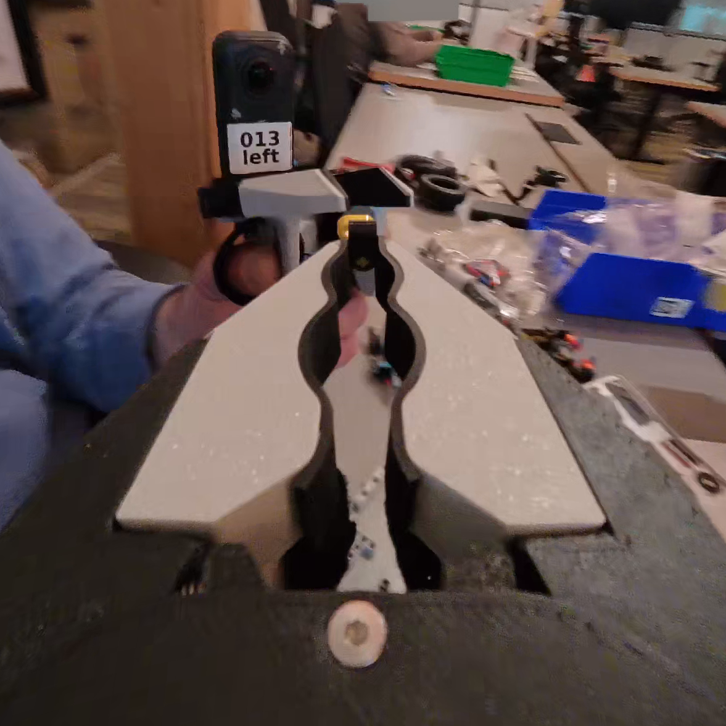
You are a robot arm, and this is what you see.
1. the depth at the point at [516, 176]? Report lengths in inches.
43.5
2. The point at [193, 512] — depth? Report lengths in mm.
68
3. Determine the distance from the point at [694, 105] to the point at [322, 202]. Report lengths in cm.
352.0
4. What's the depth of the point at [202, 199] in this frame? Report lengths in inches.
9.0
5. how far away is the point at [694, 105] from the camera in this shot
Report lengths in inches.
106.4
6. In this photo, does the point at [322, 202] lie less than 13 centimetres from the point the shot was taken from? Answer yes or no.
no
